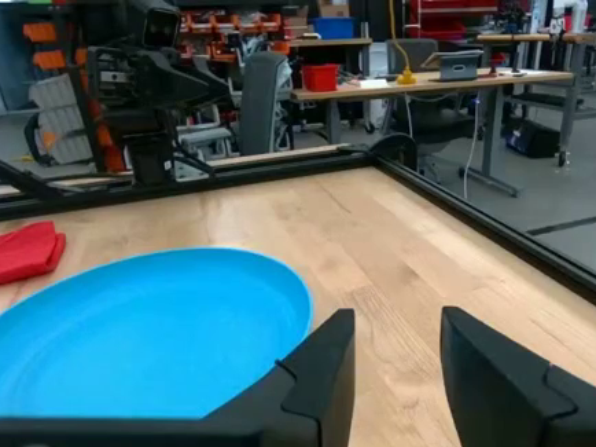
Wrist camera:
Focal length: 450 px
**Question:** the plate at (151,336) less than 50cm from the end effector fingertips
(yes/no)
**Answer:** Yes.

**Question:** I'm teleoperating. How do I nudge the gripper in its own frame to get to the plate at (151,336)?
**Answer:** 17.4cm to the left, then 13.5cm down, then 21.4cm forward.

